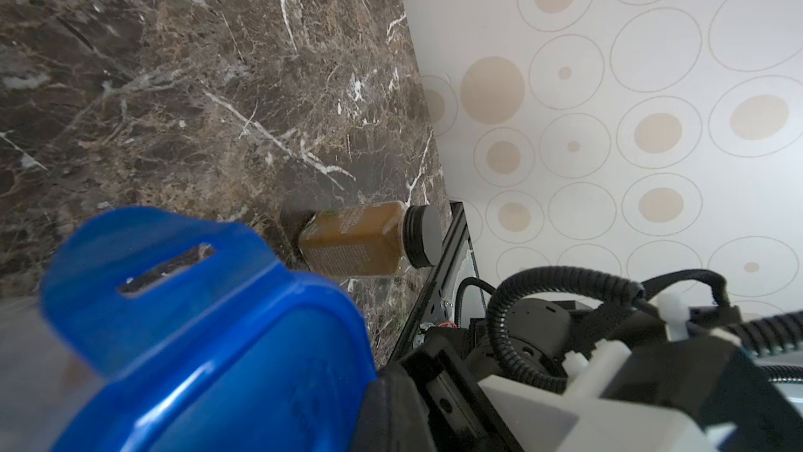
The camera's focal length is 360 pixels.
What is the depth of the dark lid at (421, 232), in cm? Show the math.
True size ≈ 3.9 cm
Edge pixels: (419, 206), (424, 266)
Size in pixels = √((424 - 419)² + (266 - 206)²) = 60 px
Depth = focal length · true size / size in pixels = 360 · 3.9 / 60 = 23.4 cm
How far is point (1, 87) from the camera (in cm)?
14.6
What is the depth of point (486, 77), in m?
0.603
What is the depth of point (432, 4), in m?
0.587
